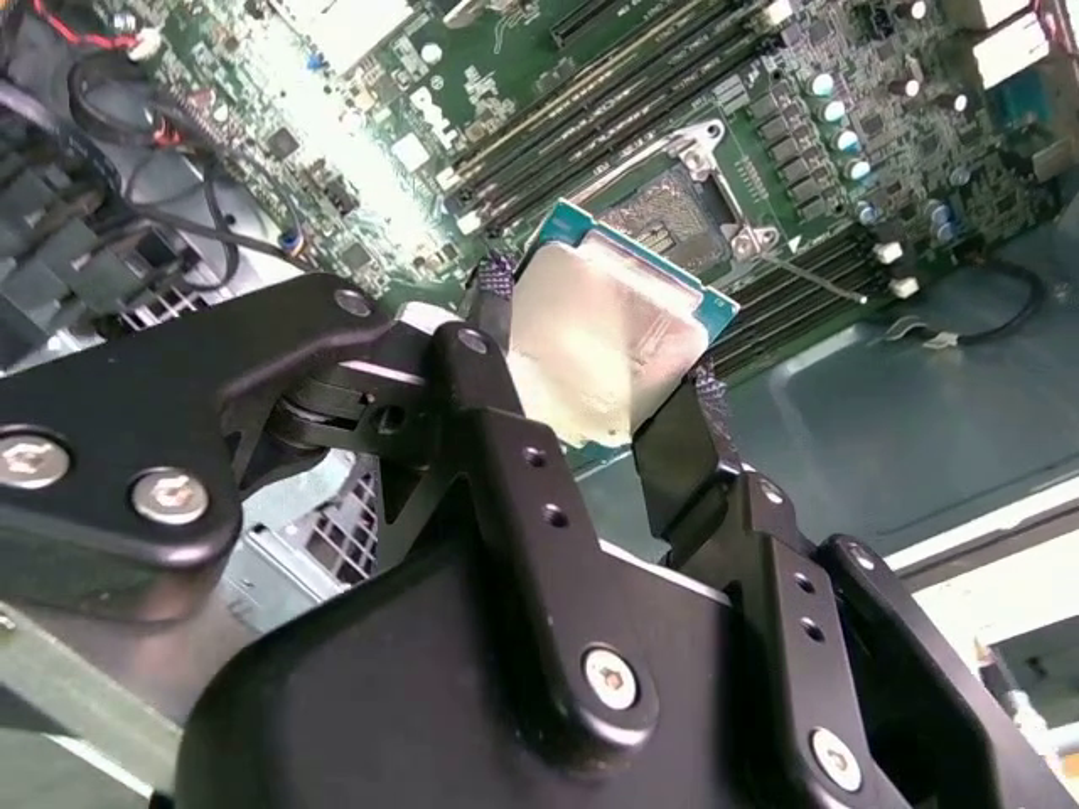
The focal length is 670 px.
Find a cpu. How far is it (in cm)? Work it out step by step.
Position in the image: (611, 337)
Edge pixels: (515, 287), (673, 386)
Apparent span = √((673 - 515)² + (386 - 287)²) = 186 px
Physical span ≈ 4.2 cm
Depth = focal length × physical span / apparent span = 670 × 4.2 / 186 = 15.1 cm
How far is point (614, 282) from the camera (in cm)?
13.6
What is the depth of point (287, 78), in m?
0.285
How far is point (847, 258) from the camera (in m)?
0.311
